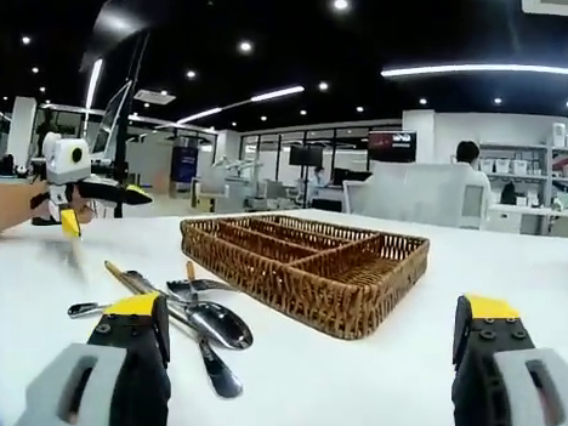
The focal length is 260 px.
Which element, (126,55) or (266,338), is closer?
(266,338)

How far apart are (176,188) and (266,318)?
5717mm

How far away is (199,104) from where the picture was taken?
550.5cm

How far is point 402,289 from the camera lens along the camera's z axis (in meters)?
0.266

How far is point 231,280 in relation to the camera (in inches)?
12.43

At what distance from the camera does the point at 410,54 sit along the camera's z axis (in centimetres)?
278.0

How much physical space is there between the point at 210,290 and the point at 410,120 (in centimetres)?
554.6

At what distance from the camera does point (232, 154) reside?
5697 millimetres

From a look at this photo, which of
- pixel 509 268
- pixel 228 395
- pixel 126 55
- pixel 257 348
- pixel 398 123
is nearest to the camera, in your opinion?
pixel 228 395

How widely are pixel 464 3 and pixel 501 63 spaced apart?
1.382 meters

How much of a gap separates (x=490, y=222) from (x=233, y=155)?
514.4cm

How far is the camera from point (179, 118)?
5.482 m

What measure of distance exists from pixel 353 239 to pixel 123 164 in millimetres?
800

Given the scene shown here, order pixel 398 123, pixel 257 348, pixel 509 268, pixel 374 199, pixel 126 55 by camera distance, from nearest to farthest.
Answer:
1. pixel 257 348
2. pixel 509 268
3. pixel 374 199
4. pixel 126 55
5. pixel 398 123

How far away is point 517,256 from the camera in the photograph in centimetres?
39.2

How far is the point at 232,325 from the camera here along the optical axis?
0.213 meters

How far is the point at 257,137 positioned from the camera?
573.4 cm

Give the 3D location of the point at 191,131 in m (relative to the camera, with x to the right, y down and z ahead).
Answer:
(-2.190, -1.828, 5.480)

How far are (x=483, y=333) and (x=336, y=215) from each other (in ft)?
3.176

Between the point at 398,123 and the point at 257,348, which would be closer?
the point at 257,348

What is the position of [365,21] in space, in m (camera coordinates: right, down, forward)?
(0.953, -2.305, 2.348)

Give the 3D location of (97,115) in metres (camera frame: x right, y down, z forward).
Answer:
(-4.507, -2.104, 4.584)

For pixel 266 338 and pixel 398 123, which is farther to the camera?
pixel 398 123
